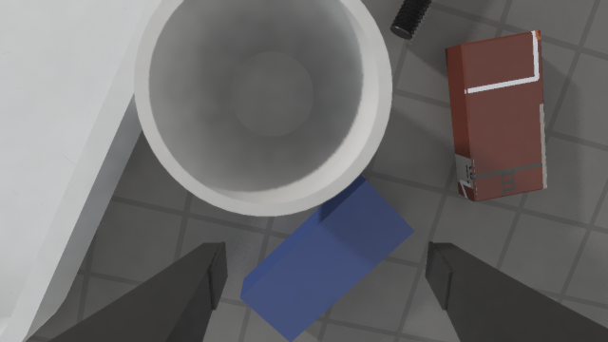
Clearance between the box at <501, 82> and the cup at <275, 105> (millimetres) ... 49
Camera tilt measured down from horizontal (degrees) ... 78
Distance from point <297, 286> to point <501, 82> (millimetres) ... 116
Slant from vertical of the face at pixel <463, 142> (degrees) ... 0
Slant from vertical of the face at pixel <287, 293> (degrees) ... 90
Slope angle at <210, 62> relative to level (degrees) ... 78
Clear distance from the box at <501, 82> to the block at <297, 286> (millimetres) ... 28
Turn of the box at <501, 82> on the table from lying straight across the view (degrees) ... 80
